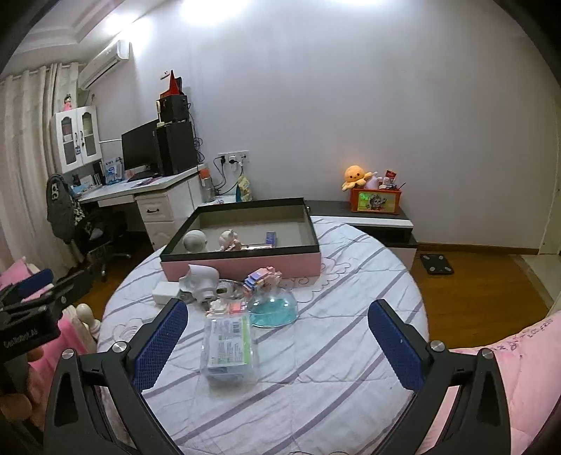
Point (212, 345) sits 8 inches from the camera.
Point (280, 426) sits 6 inches from the camera.
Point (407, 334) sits 3 inches from the camera.
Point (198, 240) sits 15 inches from the camera.
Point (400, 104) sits 42 inches from the camera.
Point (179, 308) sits 4 inches from the camera.
